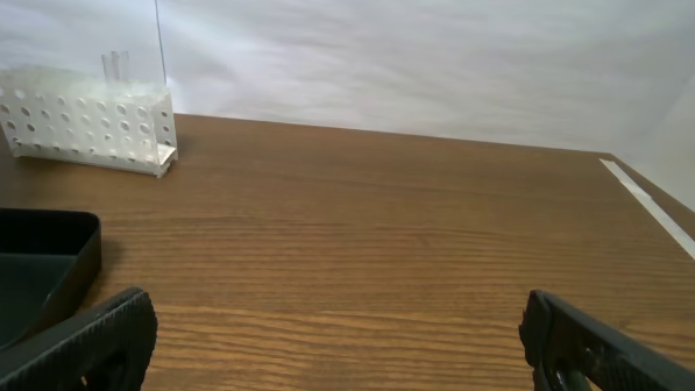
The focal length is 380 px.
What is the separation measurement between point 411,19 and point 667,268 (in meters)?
0.441

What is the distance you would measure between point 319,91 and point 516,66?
309 millimetres

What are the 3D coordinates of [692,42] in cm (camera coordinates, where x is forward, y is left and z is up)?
(59.1, -52.6, 23.4)

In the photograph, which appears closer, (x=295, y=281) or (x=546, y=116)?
(x=295, y=281)

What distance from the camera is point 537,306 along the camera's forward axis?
89 millimetres

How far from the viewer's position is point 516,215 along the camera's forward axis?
47.2 centimetres

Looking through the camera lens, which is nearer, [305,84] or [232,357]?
[232,357]

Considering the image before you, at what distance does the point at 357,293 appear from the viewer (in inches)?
12.88

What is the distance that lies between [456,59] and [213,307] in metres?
0.495

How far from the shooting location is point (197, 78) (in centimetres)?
57.3

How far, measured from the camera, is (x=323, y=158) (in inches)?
20.81

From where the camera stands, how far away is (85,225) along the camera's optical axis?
301 millimetres

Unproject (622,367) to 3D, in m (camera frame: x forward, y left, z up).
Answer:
(0.064, -0.046, -0.029)

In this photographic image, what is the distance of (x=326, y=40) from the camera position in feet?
1.828

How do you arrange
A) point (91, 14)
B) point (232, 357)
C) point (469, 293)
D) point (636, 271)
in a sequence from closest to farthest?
point (232, 357)
point (469, 293)
point (636, 271)
point (91, 14)

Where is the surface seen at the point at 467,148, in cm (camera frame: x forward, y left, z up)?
(62.7, -19.6, 7.7)

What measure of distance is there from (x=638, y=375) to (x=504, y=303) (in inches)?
11.95

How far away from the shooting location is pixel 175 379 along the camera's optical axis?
24.2 cm

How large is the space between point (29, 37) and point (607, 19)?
2.726ft

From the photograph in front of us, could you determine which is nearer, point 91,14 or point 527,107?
point 91,14

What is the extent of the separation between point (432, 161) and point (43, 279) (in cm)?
47.3

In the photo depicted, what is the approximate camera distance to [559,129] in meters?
0.660

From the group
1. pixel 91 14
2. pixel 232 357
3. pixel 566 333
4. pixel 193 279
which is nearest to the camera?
pixel 566 333
